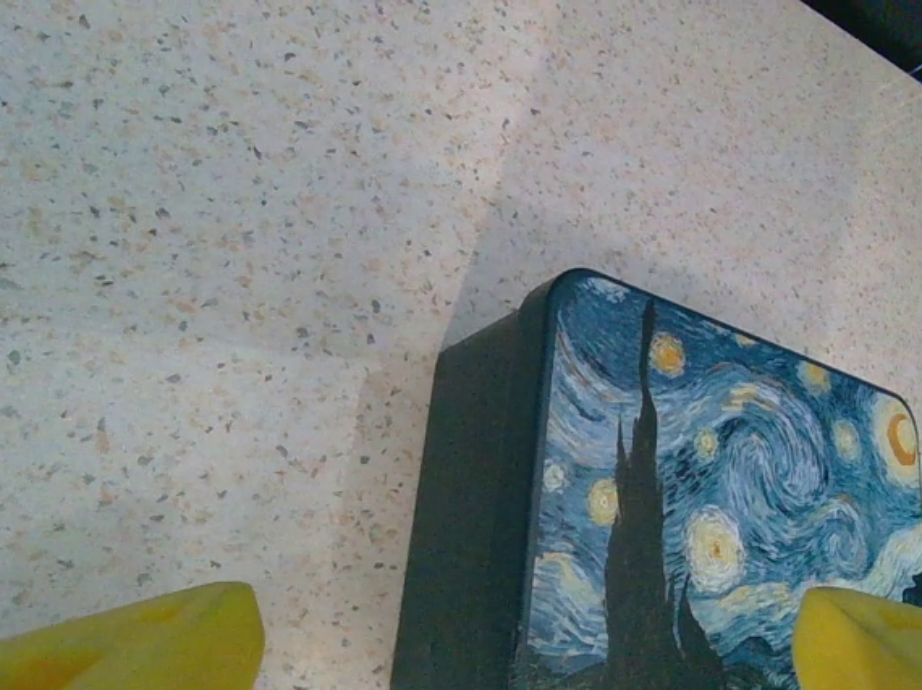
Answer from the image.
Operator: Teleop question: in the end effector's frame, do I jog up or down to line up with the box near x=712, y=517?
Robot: down
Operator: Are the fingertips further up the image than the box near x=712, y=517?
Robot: no
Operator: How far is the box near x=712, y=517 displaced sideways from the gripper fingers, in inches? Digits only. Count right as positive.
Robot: 2.0
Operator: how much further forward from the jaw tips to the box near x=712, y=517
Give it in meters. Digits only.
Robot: 0.071
